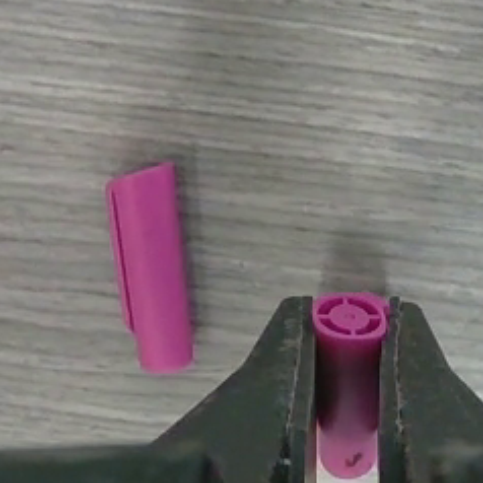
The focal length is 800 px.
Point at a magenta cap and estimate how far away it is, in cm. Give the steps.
Pixel: (143, 222)
Opposite edges: (139, 172), (160, 371)
Apparent size = sqrt((160 - 139)^2 + (371 - 172)^2) = 200 px
Actual size ≈ 4.1 cm
Depth = focal length * actual size / apparent size = 800 * 4.1 / 200 = 16.4 cm
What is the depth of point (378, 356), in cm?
12.2
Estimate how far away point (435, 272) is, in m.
0.161
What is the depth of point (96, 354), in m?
0.169
